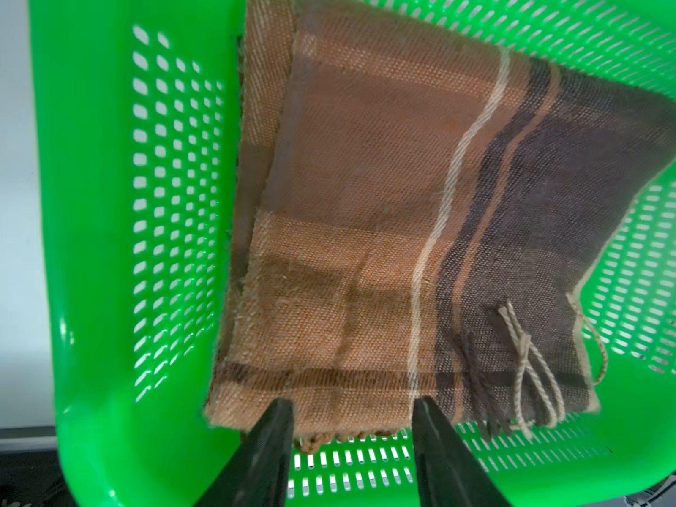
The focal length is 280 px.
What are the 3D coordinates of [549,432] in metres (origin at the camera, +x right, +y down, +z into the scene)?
(0.151, 0.119, 0.193)

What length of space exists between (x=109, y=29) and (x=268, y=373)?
0.13 meters

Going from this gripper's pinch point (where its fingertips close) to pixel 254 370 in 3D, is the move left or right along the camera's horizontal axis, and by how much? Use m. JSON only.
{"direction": "left", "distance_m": 0.045}

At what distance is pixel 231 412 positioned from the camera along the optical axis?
13.2 centimetres

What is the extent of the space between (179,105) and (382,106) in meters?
0.09

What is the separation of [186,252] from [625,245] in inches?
11.69

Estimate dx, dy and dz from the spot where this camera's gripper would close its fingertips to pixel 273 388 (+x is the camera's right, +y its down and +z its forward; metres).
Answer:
(-0.037, 0.011, 0.044)

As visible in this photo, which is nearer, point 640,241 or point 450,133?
point 450,133

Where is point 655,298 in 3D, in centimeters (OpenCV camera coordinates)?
(23.4, 3.1, 19.4)

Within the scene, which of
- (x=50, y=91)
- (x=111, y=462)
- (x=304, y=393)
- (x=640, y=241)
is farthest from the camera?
(x=640, y=241)

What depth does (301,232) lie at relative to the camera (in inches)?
5.90

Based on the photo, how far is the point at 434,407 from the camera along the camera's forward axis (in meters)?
0.09

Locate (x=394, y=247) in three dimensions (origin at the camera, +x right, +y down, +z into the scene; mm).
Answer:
(33, -3, 164)

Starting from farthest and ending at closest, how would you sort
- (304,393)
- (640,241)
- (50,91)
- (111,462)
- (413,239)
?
1. (640,241)
2. (413,239)
3. (304,393)
4. (111,462)
5. (50,91)

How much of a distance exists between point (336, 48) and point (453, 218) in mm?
102

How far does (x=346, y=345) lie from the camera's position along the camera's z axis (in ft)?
0.52

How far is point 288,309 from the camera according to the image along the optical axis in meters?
0.14

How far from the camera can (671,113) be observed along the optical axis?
145 mm

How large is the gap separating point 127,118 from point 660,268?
321 millimetres

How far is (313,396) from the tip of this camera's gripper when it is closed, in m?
0.05

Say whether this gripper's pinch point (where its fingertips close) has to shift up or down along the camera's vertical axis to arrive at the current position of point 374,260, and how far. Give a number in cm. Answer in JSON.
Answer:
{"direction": "up", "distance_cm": 4.5}

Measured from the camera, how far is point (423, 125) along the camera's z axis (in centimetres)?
14.1

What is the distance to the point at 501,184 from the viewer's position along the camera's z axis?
0.16m

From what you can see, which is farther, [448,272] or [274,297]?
[448,272]

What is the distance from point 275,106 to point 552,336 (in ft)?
0.71

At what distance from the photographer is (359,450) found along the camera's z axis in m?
0.17

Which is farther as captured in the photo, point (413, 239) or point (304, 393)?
point (413, 239)
